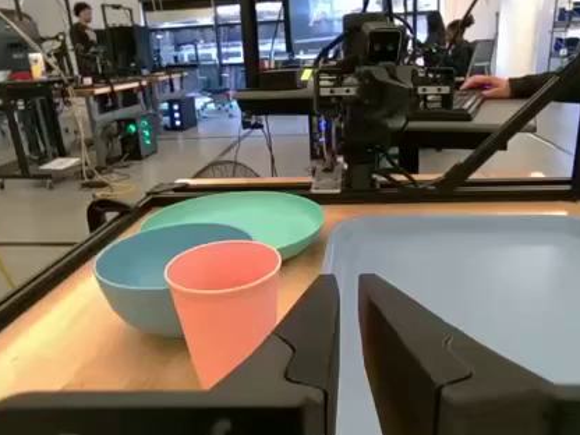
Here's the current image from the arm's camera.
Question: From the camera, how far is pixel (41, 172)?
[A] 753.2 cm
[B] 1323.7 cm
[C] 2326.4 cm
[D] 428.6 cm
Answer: [D] 428.6 cm

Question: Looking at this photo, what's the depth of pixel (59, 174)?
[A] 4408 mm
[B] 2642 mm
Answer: [A] 4408 mm

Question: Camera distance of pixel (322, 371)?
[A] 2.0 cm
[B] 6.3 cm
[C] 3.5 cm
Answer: [B] 6.3 cm

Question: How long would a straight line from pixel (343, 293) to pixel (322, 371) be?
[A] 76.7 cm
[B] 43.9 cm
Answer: [B] 43.9 cm

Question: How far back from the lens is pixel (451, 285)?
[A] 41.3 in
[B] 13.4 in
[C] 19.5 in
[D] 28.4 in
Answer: [C] 19.5 in

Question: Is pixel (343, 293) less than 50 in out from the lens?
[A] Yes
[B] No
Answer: [A] Yes

